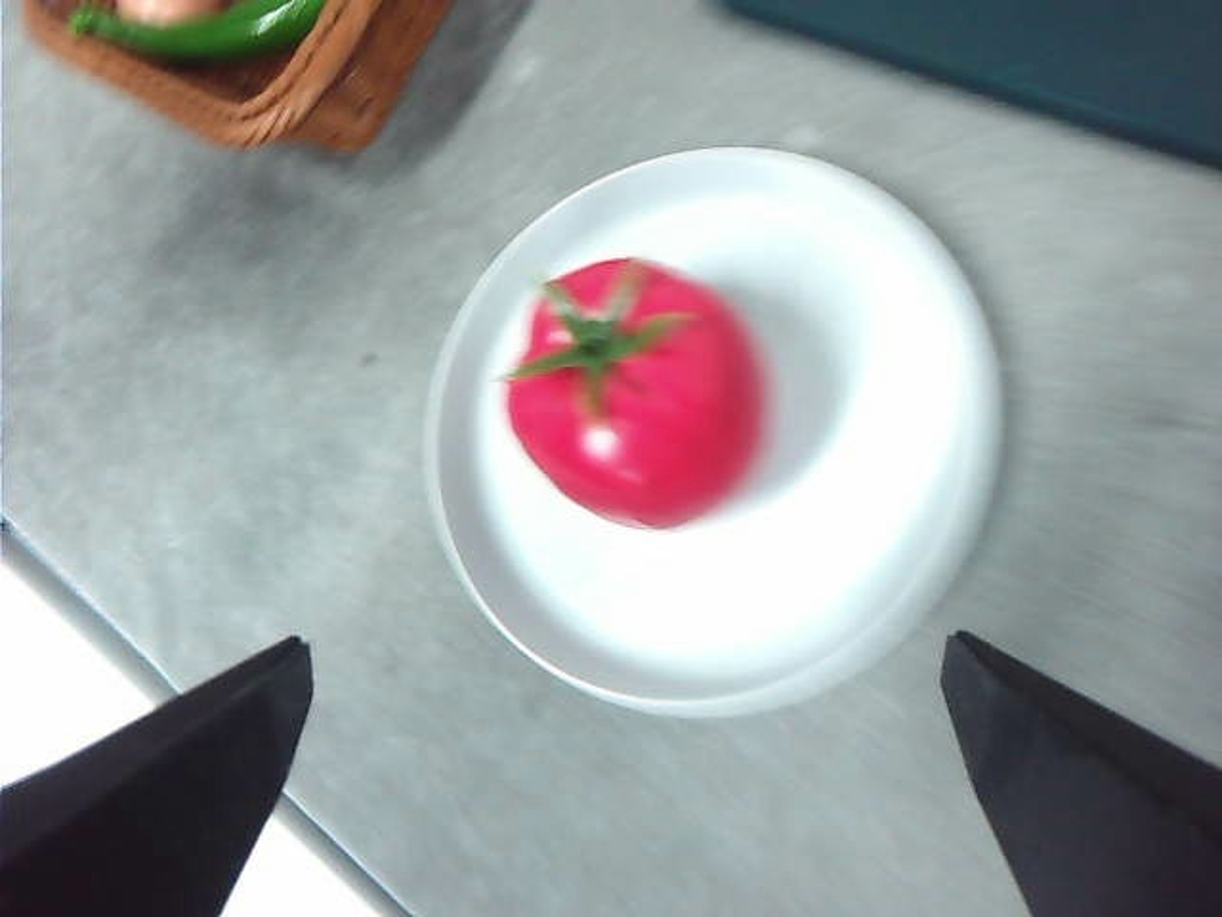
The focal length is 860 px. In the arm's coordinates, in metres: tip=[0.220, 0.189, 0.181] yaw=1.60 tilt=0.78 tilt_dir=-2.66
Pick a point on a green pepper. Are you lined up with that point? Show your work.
Green pepper: pixel (201, 42)
Going straight down, the gripper lands at: (827, 701)
Offset right in the image ≈ -0.235 m
Offset up in the image ≈ 0.268 m
Image right, in the arm's axes = (cos(yaw), sin(yaw)) = (cos(1.60), sin(1.60)) = (-0.029, 1.000)
Image up, in the arm's axes = (-sin(yaw), cos(yaw)) = (-1.000, -0.029)
Move = offset right * image right + offset up * image up = -0.235 * (-0.029, 1.000) + 0.268 * (-1.000, -0.029) = (-0.261, -0.243) m
New position = tip + move = (0.220, 0.189) + (-0.261, -0.243) = (-0.041, -0.054) m
Length of the move = sqrt((-0.261)^2 + (-0.243)^2) = 0.357 m
Lined up (within 0.02 m)? 0.357 >= 0.02, so no
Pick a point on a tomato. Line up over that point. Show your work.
Tomato: pixel (638, 381)
Going straight down, the gripper lands at: (827, 701)
Offset right in the image ≈ -0.033 m
Offset up in the image ≈ 0.080 m
Image right, in the arm's axes = (cos(yaw), sin(yaw)) = (cos(1.60), sin(1.60)) = (-0.029, 1.000)
Image up, in the arm's axes = (-sin(yaw), cos(yaw)) = (-1.000, -0.029)
Move = offset right * image right + offset up * image up = -0.033 * (-0.029, 1.000) + 0.080 * (-1.000, -0.029) = (-0.079, -0.035) m
New position = tip + move = (0.220, 0.189) + (-0.079, -0.035) = (0.141, 0.154) m
Length of the move = sqrt((-0.079)^2 + (-0.035)^2) = 0.086 m
Lined up before moving (within 0.02 m)? 0.086 >= 0.02, so no
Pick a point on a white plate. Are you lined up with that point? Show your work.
White plate: pixel (745, 610)
Going straight down, the gripper lands at: (827, 701)
Offset right in the image ≈ -0.022 m
Offset up in the image ≈ 0.027 m
Image right, in the arm's axes = (cos(yaw), sin(yaw)) = (cos(1.60), sin(1.60)) = (-0.029, 1.000)
Image up, in the arm's axes = (-sin(yaw), cos(yaw)) = (-1.000, -0.029)
Move = offset right * image right + offset up * image up = -0.022 * (-0.029, 1.000) + 0.027 * (-1.000, -0.029) = (-0.026, -0.023) m
New position = tip + move = (0.220, 0.189) + (-0.026, -0.023) = (0.194, 0.166) m
Length of the move = sqrt((-0.026)^2 + (-0.023)^2) = 0.035 m
Lined up (within 0.02 m)? 0.035 >= 0.02, so no
